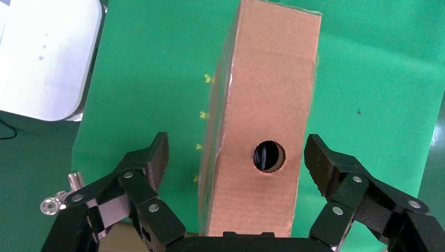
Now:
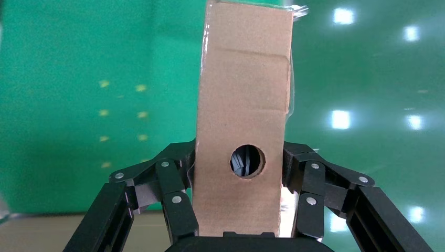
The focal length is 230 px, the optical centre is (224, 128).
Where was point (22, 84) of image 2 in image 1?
[121, 60]
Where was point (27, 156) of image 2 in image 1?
[116, 143]
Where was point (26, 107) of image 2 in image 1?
[122, 87]
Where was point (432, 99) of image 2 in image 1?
out of view
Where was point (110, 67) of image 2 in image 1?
[216, 49]
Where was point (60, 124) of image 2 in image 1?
[153, 111]
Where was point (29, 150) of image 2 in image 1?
[119, 136]
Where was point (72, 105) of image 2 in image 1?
[168, 91]
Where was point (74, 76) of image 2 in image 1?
[175, 55]
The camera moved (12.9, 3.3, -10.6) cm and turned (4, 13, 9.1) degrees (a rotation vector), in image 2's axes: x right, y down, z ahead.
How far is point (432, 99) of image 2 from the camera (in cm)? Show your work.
Match in image 1: out of view, so can't triangulate
Depth ≈ 73.1 cm
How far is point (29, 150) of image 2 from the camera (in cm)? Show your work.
Match in image 1: (119, 136)
Lens distortion: small
Corrected for the turn = (119, 136) rotated by (-4, -13, -9.1) degrees = (51, 178)
Parallax in y = 178 - 150 = 28 px
Pixels from centre = 178 - 128 = 50 px
Depth = (focal length × move down - pixels from centre × move ahead) / parallax = (230 × 3.3 - 50 × (-10.6)) / 28 = (759 - (-530)) / 28 = 1289 / 28 = 46.0 cm
